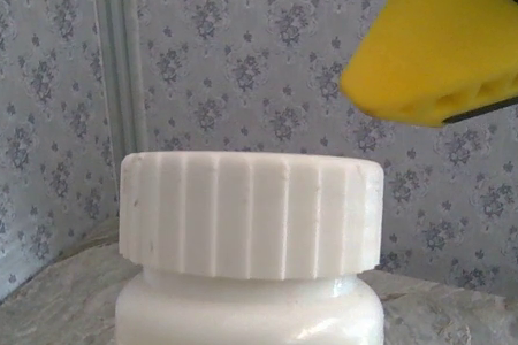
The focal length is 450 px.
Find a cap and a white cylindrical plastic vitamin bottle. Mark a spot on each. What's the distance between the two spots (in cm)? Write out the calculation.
Cap: pixel (243, 215), depth ~ 5.4 cm
White cylindrical plastic vitamin bottle: pixel (250, 323), depth ~ 5.7 cm
Gap in the image plane ~ 1.4 cm
Depth gap = 5.7 - 5.4 = 0.3 cm
Total distance = sqrt(gap in the image plane**2 + depth gap**2) = sqrt(1.4**2 + 0.3**2) = 1.4 cm
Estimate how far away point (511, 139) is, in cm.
54.4
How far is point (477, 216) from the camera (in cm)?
60.1
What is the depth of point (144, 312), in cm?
6.2
